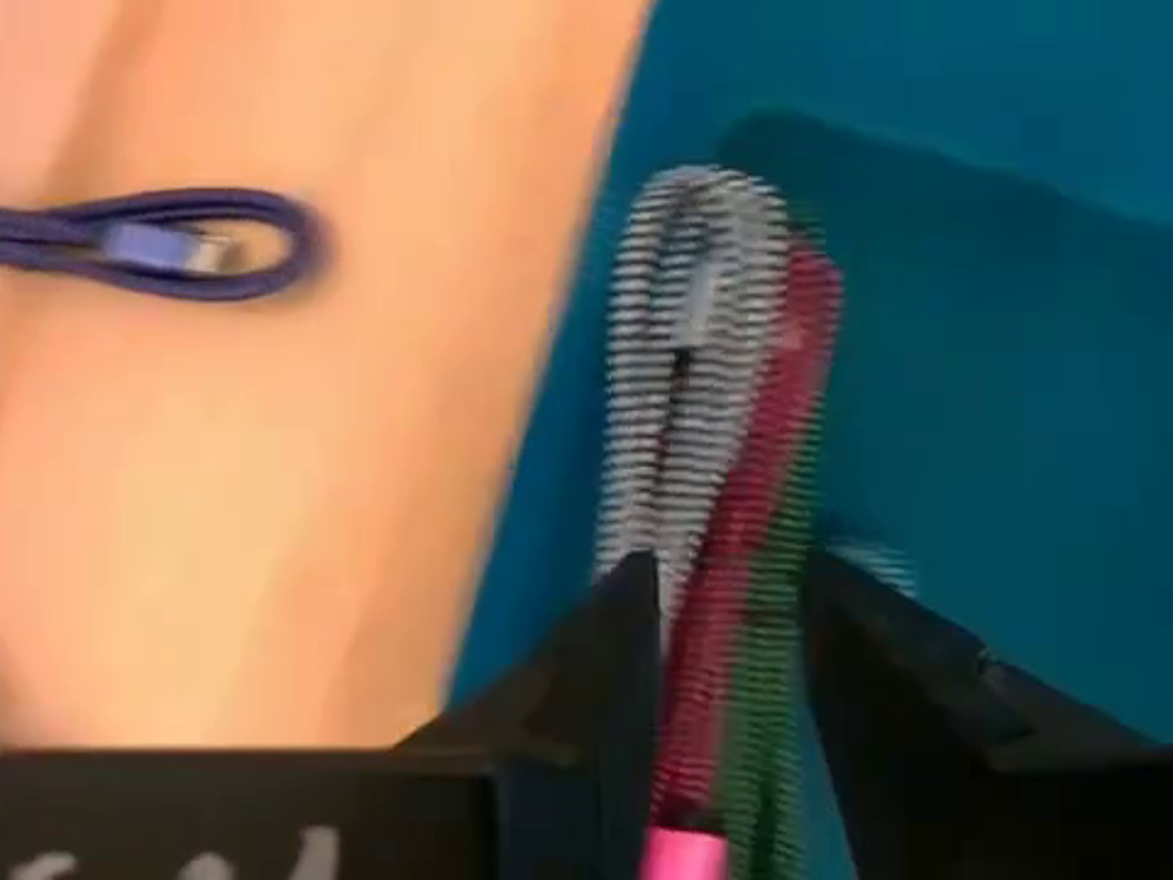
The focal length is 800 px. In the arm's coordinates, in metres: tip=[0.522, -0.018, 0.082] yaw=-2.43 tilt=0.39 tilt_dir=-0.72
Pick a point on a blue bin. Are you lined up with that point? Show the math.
Blue bin: pixel (1122, 184)
Going straight down, the gripper lands at: (728, 539)
Gap right in the picture: about 0.089 m
Gap up in the picture: about 0.079 m
Picture right, in the arm's axes = (cos(yaw), sin(yaw)) = (cos(-2.43), sin(-2.43)) = (-0.757, -0.653)
Picture up, in the arm's axes = (-sin(yaw), cos(yaw)) = (0.653, -0.757)
Move = gap right * picture right + gap up * picture up = 0.089 * (-0.757, -0.653) + 0.079 * (0.653, -0.757) = (-0.016, -0.118) m
New position = tip + move = (0.522, -0.018) + (-0.016, -0.118) = (0.506, -0.136) m
Length of the move = sqrt((-0.016)^2 + (-0.118)^2) = 0.119 m
Lined up (within 0.02 m)? 0.119 >= 0.02, so no
